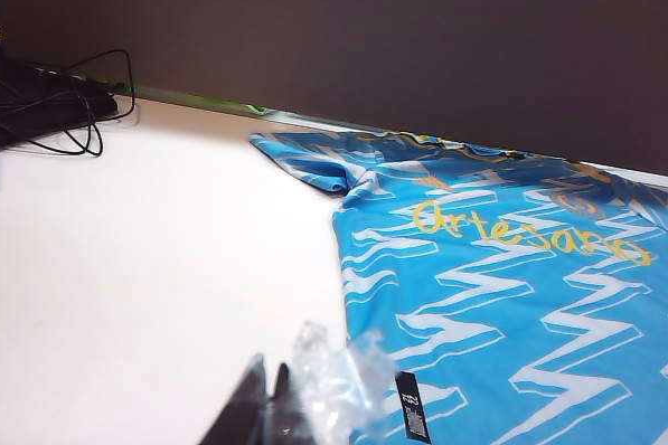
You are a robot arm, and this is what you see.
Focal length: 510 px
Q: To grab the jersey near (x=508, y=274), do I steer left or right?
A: Right, I think.
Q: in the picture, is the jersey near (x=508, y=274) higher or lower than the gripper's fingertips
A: The jersey near (x=508, y=274) is higher in the picture.
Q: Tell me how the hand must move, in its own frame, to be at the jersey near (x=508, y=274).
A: It's 7.2 inches to the right, 9.2 inches down and 12.3 inches forward.
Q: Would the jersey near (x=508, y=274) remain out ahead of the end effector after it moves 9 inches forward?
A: Yes
